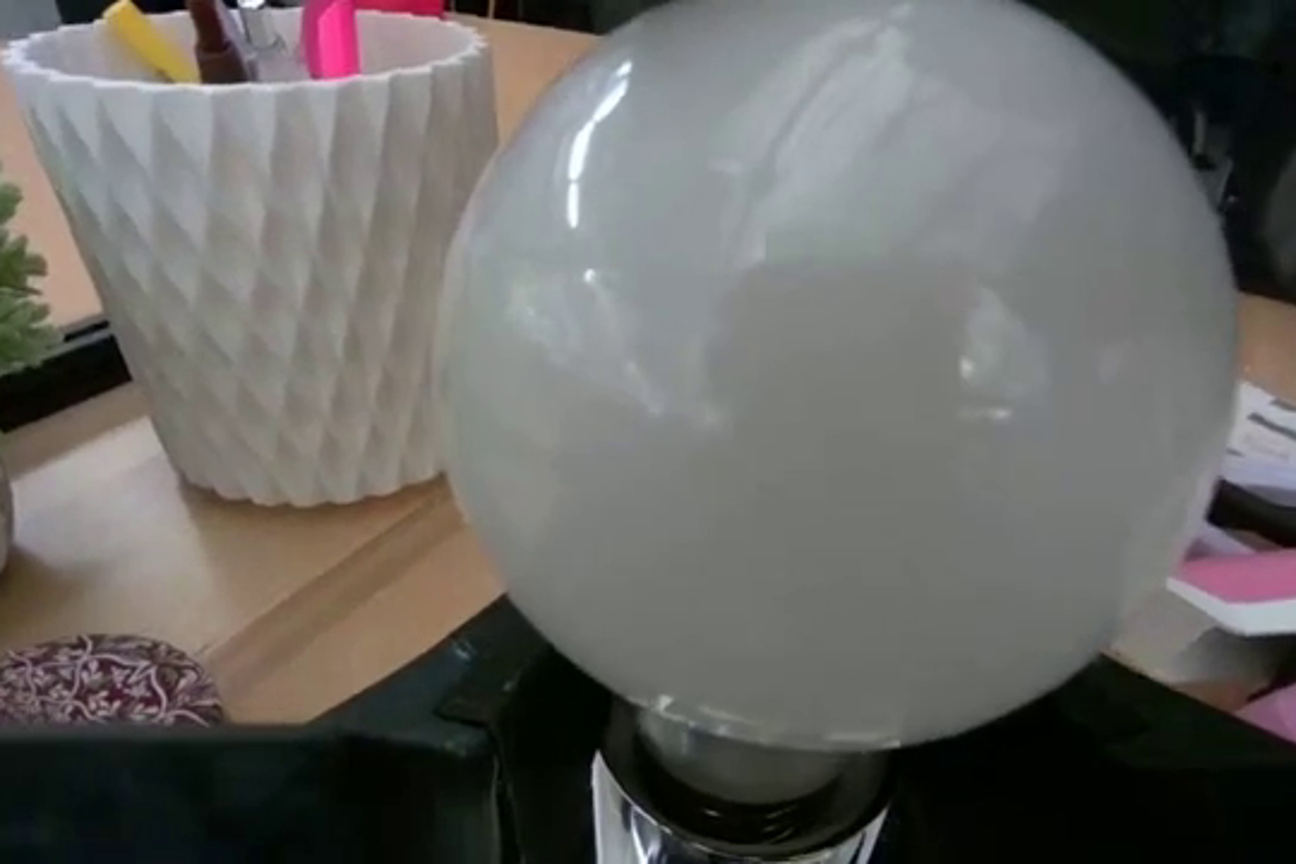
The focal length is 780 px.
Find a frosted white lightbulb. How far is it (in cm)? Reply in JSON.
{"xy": [841, 325], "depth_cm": 4.8}
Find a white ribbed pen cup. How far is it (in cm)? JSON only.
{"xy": [265, 195], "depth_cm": 17.5}
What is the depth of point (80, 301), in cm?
33.8
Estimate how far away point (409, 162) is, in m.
0.187
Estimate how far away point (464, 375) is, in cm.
6.0
